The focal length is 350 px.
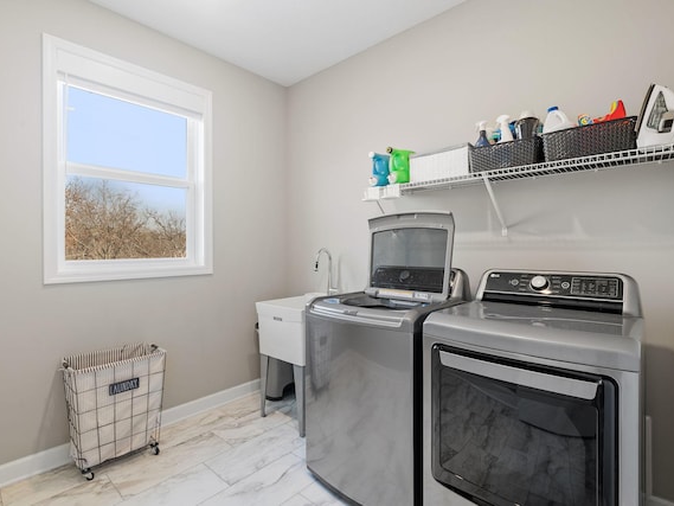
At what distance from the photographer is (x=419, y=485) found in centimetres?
139

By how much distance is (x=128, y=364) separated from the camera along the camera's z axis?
2009mm

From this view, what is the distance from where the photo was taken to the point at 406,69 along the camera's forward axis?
7.65 feet

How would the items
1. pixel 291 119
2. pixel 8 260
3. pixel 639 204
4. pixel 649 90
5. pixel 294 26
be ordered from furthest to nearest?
pixel 291 119 → pixel 294 26 → pixel 8 260 → pixel 639 204 → pixel 649 90

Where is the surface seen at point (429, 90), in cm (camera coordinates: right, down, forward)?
(59, -103, 222)

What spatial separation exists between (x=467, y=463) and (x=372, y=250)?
1.15 metres

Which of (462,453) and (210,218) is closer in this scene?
(462,453)

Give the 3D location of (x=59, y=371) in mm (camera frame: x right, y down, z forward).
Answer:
(-1535, 657, 2018)

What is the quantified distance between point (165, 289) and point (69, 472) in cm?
109

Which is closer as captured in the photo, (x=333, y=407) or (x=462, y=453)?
(x=462, y=453)

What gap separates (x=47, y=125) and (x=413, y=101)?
2119mm

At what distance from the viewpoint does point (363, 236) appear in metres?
2.60

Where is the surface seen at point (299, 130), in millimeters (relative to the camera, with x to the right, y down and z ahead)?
(-325, -1064, 3098)

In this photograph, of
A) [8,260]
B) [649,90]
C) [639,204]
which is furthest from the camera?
[8,260]

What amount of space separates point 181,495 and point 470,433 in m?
1.41

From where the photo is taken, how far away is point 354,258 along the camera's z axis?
2.66 meters

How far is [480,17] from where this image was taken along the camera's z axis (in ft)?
6.54

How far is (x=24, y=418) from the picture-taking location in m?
1.91

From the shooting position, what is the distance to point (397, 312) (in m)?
1.45

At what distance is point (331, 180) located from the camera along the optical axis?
2.83 metres

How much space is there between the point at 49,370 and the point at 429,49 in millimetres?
2906

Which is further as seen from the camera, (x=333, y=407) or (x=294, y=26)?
(x=294, y=26)

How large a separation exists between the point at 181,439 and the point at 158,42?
8.52ft
